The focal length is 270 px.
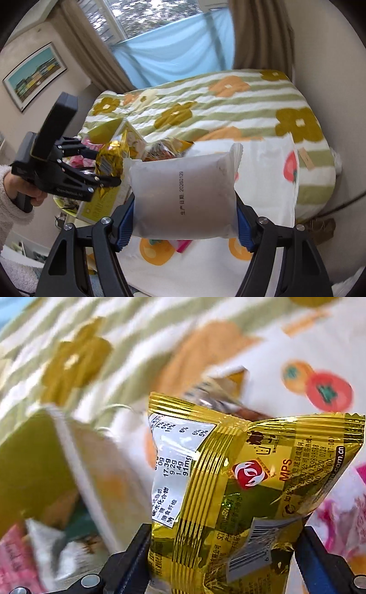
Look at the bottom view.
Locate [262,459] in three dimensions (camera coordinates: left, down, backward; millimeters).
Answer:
(-26, 5, -85)

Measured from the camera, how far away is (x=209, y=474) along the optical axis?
0.295ft

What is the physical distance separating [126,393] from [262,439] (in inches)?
20.08

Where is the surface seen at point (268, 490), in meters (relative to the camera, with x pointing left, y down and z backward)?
(-0.028, 0.015, -0.082)

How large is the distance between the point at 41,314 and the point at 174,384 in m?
0.652

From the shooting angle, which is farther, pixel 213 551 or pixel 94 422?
pixel 94 422

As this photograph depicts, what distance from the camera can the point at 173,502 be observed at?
9.5 cm

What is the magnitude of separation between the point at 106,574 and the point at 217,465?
0.178 feet

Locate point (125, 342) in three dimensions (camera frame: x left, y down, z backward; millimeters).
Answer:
(149, -254, -618)

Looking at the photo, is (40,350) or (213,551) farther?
(40,350)

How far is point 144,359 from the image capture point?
57.6 centimetres

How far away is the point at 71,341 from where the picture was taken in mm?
690

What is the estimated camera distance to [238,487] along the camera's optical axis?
85mm

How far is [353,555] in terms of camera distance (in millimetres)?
228

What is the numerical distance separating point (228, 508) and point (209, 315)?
604mm

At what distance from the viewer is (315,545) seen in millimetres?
86

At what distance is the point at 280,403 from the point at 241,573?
24.7 cm

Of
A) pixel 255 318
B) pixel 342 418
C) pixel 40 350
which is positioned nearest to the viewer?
pixel 342 418

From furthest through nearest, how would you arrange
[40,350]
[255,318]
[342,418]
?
1. [40,350]
2. [255,318]
3. [342,418]

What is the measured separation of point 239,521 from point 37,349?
0.901 m

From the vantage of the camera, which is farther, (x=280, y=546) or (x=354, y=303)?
(x=354, y=303)

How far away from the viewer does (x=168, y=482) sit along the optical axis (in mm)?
98

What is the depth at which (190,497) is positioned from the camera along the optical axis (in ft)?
0.301
